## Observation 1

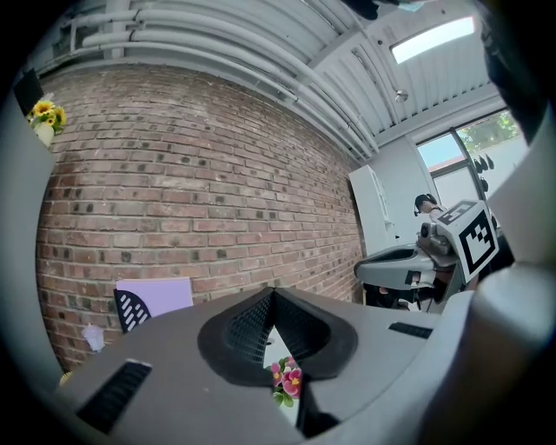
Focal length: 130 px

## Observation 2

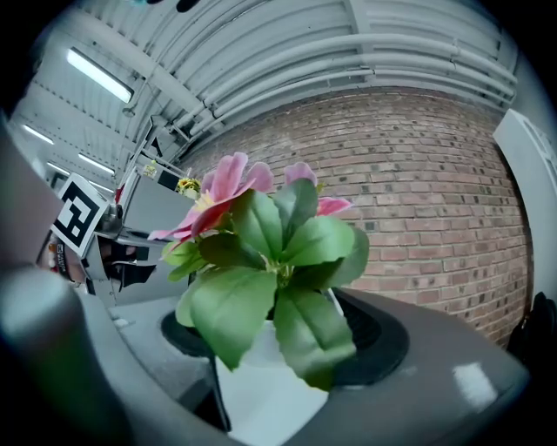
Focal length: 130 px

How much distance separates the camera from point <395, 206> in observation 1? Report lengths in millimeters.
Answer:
around 1943 millimeters
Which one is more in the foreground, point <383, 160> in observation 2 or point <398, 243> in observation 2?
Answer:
point <398, 243> in observation 2
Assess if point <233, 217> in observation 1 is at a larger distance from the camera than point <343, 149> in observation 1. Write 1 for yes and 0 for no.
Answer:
0
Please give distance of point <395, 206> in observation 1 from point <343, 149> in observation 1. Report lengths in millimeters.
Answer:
around 1431 millimeters
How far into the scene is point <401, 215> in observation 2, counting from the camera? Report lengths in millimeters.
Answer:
around 448 millimeters
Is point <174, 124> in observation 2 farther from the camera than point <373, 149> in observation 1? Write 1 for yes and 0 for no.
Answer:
0
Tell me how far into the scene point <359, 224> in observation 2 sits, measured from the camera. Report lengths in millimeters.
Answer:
around 520 millimeters
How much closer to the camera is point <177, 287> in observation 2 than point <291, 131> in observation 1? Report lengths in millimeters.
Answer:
339 millimeters
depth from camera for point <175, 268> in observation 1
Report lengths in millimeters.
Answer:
around 396 millimeters
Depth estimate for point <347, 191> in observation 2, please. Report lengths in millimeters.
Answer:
around 582 millimeters
